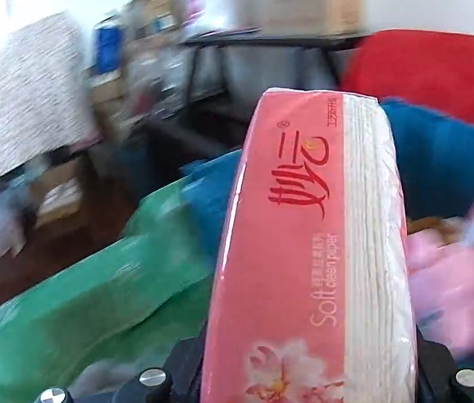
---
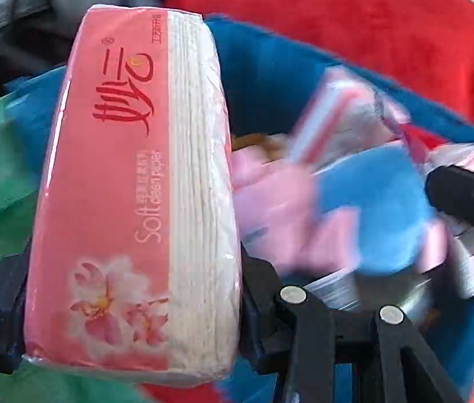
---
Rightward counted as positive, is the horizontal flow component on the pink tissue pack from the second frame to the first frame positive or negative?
positive
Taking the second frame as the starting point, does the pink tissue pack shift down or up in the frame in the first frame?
down
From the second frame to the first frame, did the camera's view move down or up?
up
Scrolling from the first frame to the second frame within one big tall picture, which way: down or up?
down
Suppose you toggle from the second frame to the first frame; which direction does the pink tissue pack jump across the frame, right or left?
right
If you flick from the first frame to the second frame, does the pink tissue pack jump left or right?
left
